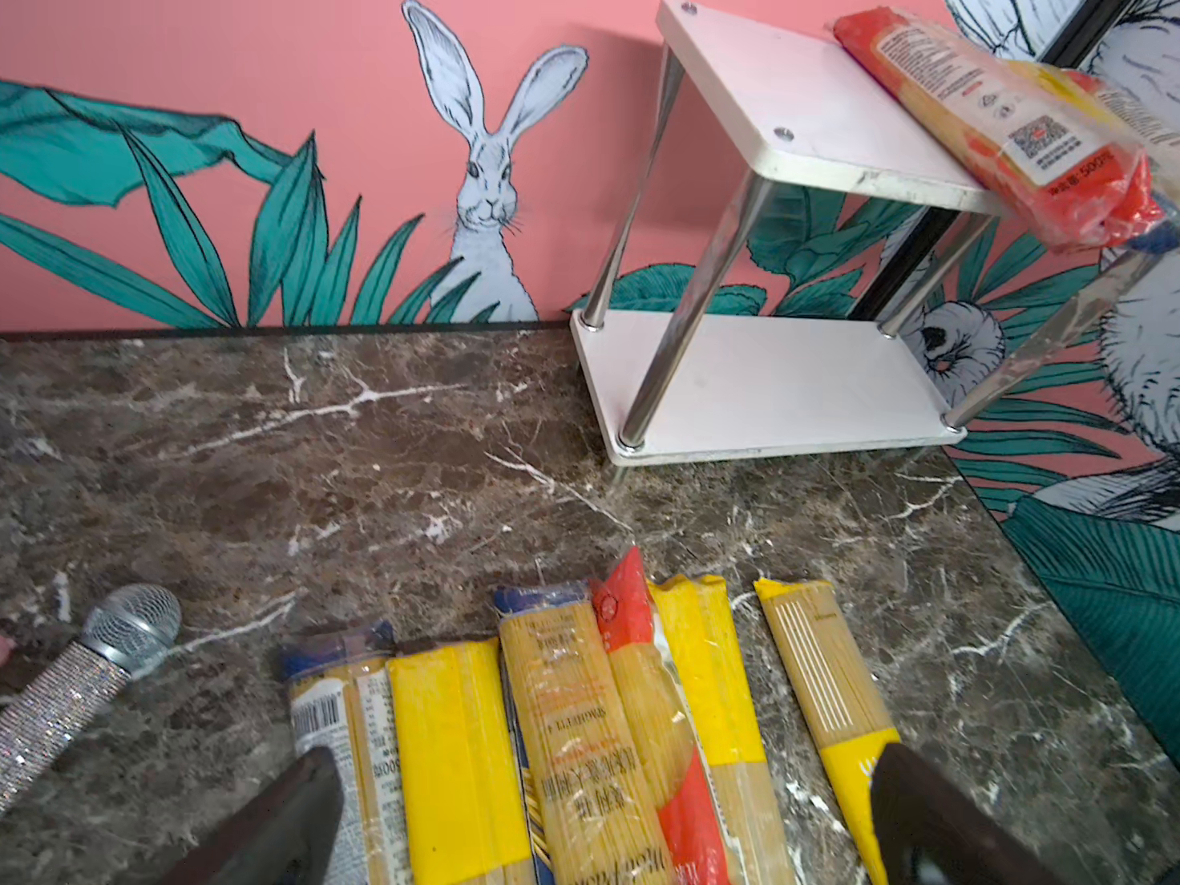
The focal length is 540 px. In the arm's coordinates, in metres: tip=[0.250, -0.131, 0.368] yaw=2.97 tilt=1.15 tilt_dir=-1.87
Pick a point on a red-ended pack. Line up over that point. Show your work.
Red-ended pack: pixel (1063, 168)
Where the gripper would land: (453, 882)
Offset right in the picture ≈ 0.281 m
Offset up in the picture ≈ 0.311 m
Picture right, in the arm's axes = (cos(yaw), sin(yaw)) = (cos(2.97), sin(2.97)) = (-0.985, 0.171)
Picture up, in the arm's axes = (-sin(yaw), cos(yaw)) = (-0.171, -0.985)
Move = offset right × picture right + offset up × picture up = 0.281 × (-0.985, 0.171) + 0.311 × (-0.171, -0.985) = (-0.330, -0.258) m
Goal = tip + move = (0.250, -0.131) + (-0.330, -0.258) = (-0.080, -0.389) m
Length of the move = √((-0.330)² + (-0.258)²) = 0.419 m
Lined up before moving (within 0.02 m)? 0.419 ≥ 0.02, so no
